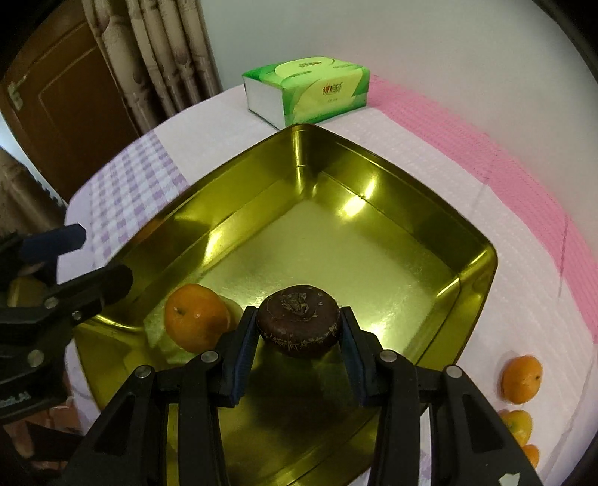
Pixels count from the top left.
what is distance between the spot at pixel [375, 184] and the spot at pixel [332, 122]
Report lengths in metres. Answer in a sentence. The distance of the spot at pixel [375, 184] from the spot at pixel [332, 122] is about 0.131 m.
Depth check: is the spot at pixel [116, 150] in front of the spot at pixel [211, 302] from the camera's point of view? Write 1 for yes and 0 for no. 0
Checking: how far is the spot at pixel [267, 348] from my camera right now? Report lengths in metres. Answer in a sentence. The spot at pixel [267, 348] lies at roughly 0.133 m from the camera.
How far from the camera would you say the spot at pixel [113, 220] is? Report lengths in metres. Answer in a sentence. The spot at pixel [113, 220] has a depth from the camera of 0.195 m.
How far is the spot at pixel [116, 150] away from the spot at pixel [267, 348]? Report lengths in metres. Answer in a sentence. The spot at pixel [116, 150] and the spot at pixel [267, 348] are 1.137 m apart.
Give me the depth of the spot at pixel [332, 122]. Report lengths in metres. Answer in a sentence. The z-distance from the camera to the spot at pixel [332, 122] is 0.236 m.
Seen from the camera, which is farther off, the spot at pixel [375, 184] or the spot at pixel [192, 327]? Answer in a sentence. Out of the spot at pixel [375, 184] and the spot at pixel [192, 327], the one further from the camera is the spot at pixel [375, 184].
